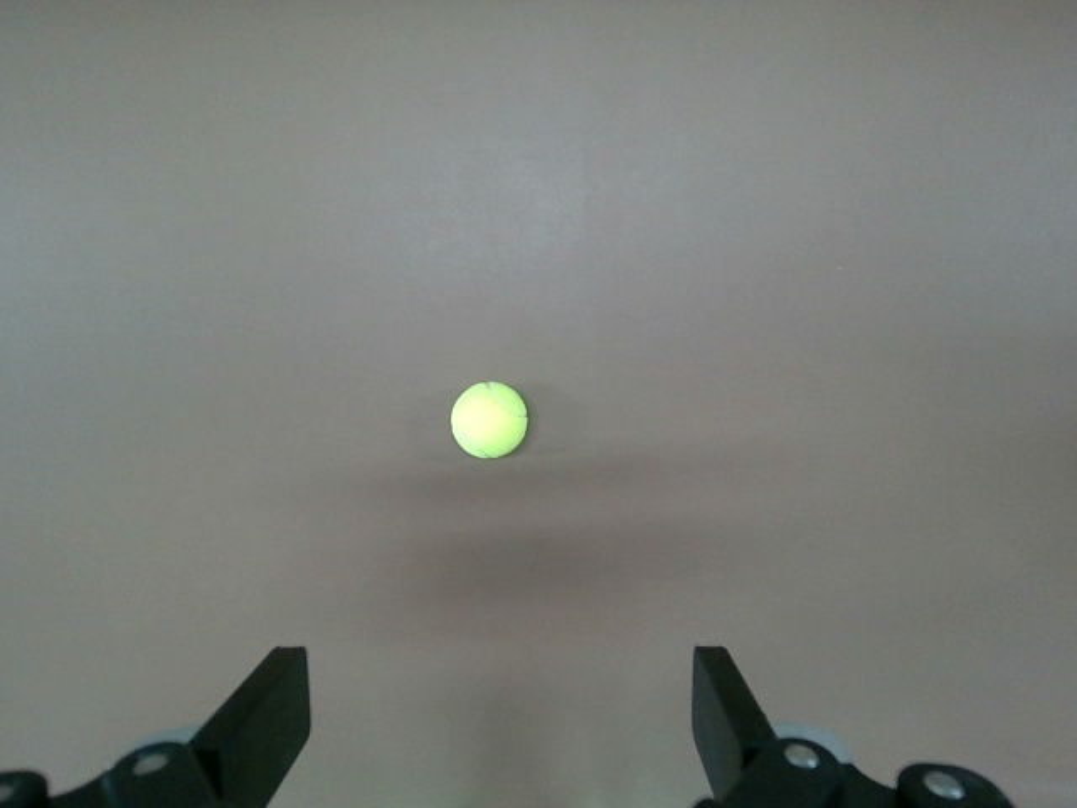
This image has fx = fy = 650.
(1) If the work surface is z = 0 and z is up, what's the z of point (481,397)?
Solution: approximately 4.0 cm
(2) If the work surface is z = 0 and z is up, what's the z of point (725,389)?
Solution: approximately 0.0 cm
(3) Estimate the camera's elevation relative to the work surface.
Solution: approximately 58.7 cm
